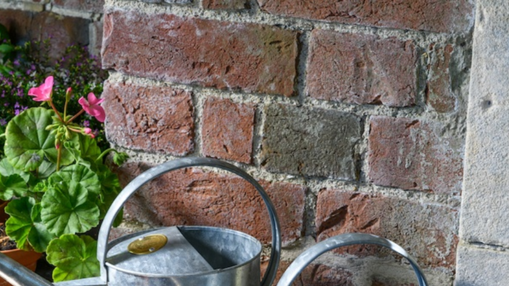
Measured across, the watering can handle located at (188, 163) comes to 19.8 centimetres.
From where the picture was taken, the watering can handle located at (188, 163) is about 155.2 centimetres away.
